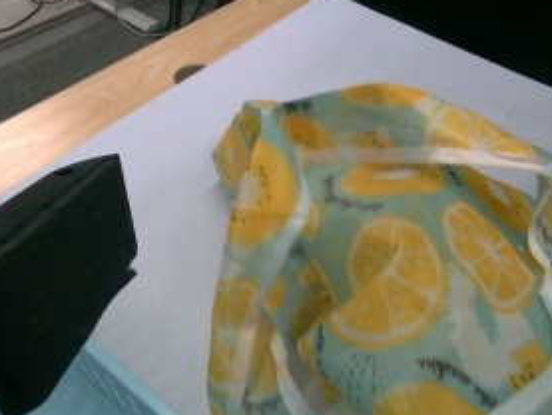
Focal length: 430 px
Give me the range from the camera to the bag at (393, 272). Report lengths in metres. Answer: 0.164 m
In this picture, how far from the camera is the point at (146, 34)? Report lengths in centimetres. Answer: 166.9 cm
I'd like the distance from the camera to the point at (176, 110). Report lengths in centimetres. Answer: 43.2 cm
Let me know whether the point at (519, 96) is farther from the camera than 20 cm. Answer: yes
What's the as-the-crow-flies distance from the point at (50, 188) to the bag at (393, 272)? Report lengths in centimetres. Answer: 12.6 cm
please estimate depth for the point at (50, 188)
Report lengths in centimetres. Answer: 7.3 cm
